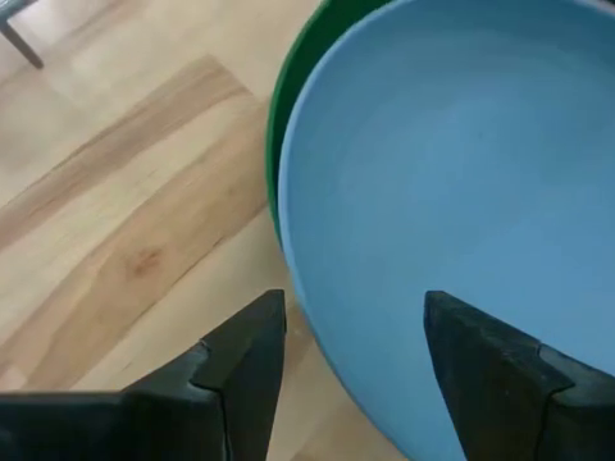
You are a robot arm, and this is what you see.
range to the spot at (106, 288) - 0.19 m.
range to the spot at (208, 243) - 0.20 m.
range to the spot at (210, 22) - 0.23 m.
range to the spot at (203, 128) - 0.21 m.
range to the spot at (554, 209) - 0.18 m.
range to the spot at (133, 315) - 0.19 m.
